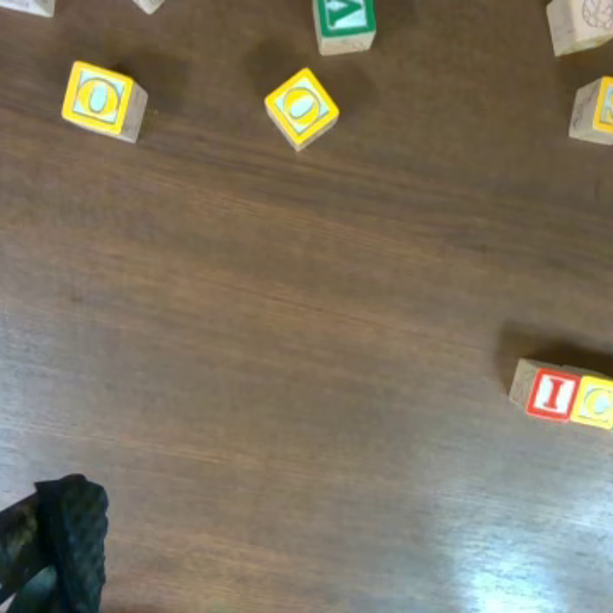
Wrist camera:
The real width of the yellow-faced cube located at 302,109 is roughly 3 centimetres.
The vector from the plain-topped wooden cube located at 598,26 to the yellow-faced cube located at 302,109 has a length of 18 centimetres.
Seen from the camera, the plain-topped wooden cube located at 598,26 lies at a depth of 32 centimetres.
